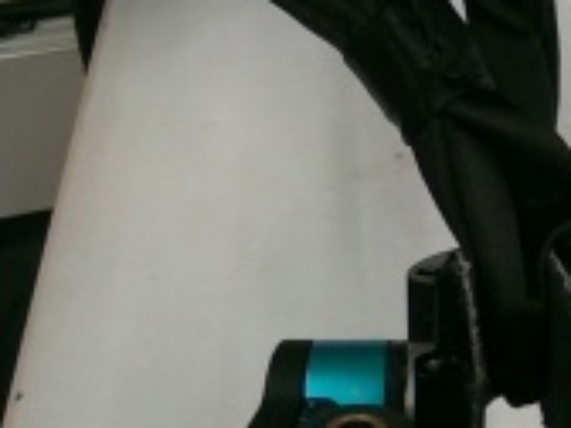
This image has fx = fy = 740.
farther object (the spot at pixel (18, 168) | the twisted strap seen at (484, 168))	The spot at pixel (18, 168)
